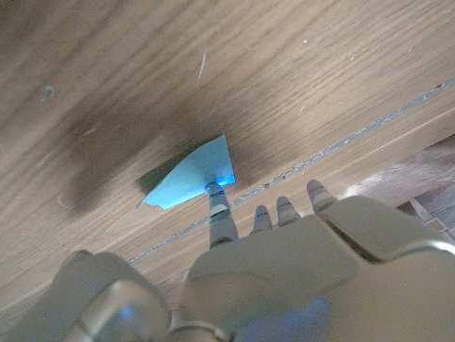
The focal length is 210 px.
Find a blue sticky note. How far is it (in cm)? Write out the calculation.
Location: (206, 166)
Opposite edges: (153, 188), (229, 158)
Apparent size = √((229 − 153)² + (188 − 158)²) = 82 px
Actual size ≈ 6.4 cm
Distance from the camera = focal length × actual size ÷ apparent size = 210 × 6.4 ÷ 82 = 16.4 cm
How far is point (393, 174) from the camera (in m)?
0.47
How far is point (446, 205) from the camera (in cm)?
42.4
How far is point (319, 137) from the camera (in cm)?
21.4
